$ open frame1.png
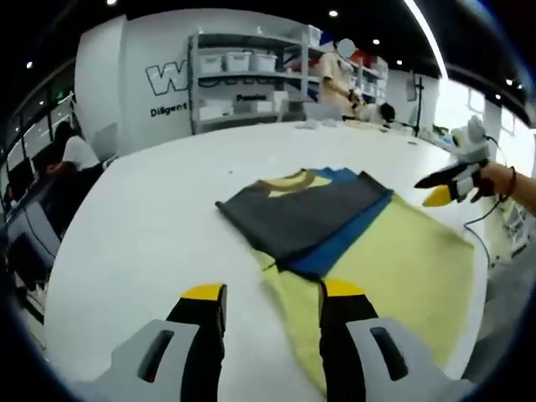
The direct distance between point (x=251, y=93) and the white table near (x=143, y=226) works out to 2798 millimetres.
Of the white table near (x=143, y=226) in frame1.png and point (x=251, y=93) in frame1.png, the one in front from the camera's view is the white table near (x=143, y=226) in frame1.png.
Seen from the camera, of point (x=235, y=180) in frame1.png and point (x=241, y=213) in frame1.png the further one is point (x=235, y=180) in frame1.png.
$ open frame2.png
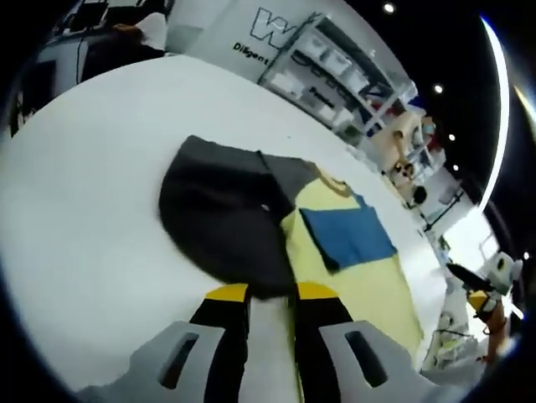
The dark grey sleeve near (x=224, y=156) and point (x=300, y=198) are 117 millimetres apart.
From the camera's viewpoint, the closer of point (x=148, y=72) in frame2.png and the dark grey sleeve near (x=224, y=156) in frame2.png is the dark grey sleeve near (x=224, y=156) in frame2.png.
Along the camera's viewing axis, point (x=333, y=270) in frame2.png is 187 millimetres out.
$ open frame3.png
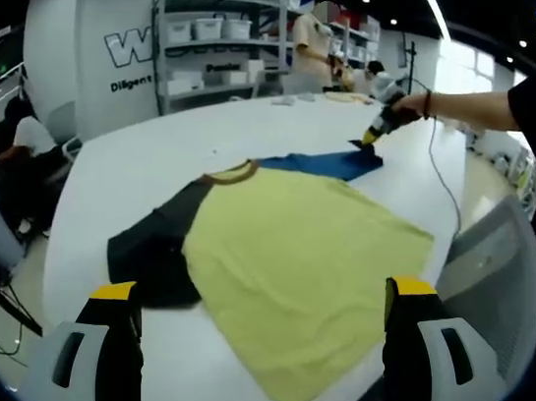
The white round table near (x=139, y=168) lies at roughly 483 millimetres from the camera.
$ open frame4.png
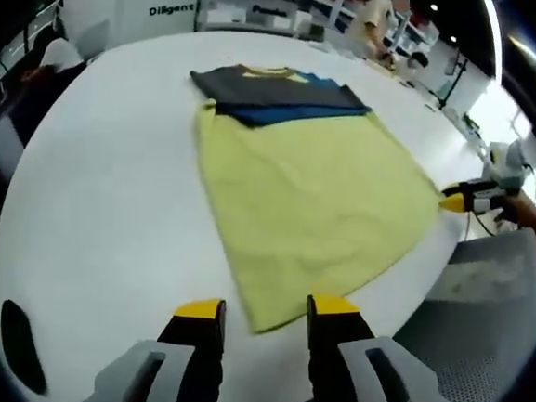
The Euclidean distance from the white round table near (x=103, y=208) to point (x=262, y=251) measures 149 millimetres.
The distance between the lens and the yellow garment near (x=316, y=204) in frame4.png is 182 millimetres.
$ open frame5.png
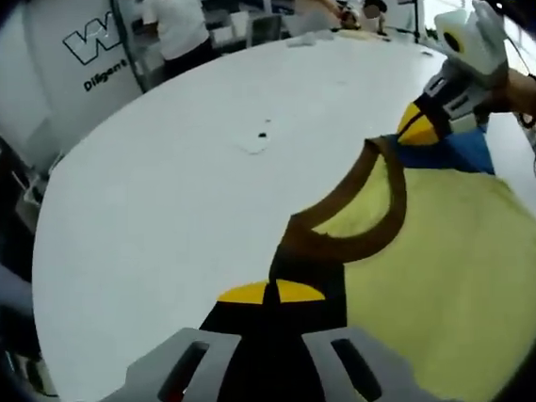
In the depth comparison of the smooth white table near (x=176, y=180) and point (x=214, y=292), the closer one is point (x=214, y=292).
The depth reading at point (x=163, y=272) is 148 millimetres.
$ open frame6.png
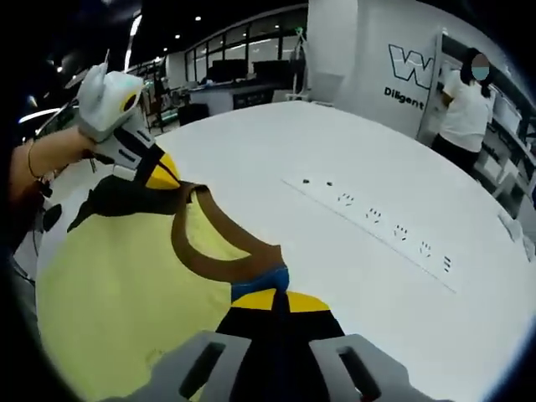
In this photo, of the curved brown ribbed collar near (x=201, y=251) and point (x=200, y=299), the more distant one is the curved brown ribbed collar near (x=201, y=251).
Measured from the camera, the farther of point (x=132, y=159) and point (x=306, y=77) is point (x=306, y=77).
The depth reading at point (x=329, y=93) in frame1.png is 1361 millimetres.
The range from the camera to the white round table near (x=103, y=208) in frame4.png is 133 millimetres.
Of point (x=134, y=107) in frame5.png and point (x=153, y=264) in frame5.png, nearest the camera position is point (x=153, y=264) in frame5.png.
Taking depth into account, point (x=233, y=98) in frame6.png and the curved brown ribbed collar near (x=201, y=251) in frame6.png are 1946 millimetres apart.
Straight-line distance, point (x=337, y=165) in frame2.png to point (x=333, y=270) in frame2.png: 395 millimetres.
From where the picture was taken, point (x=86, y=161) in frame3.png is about 527 millimetres away.
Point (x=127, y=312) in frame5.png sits 124 millimetres from the camera.
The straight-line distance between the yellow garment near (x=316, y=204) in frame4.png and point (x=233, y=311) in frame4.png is 118 millimetres.
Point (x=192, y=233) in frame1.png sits 242 millimetres from the camera.
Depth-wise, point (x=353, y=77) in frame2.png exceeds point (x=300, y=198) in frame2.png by 1383 millimetres.
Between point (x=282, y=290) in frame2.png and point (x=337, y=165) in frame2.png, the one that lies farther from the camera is point (x=337, y=165) in frame2.png.
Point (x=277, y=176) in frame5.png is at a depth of 194 millimetres.
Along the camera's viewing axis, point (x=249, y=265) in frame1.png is 199 millimetres out.
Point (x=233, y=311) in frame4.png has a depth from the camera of 117 millimetres.
